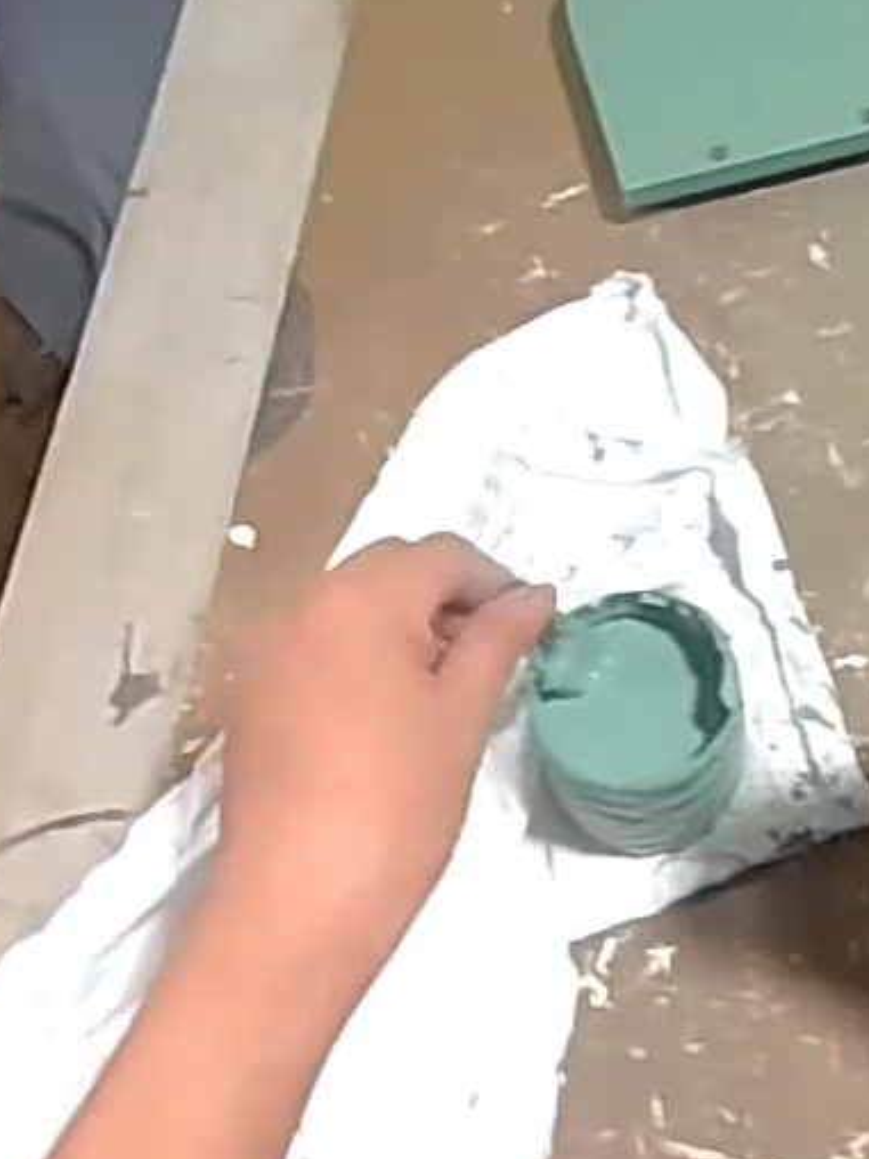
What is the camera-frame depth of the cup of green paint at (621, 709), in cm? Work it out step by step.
Opposite edges: (633, 591), (633, 857)
Real size across the line of sight ≈ 8.4 cm
Size in pixels = 857 - 591 = 266 px
Focal length ≈ 1430 px
Depth = focal length · real size / size in pixels = 1430 · 8.4 / 266 = 45.2 cm
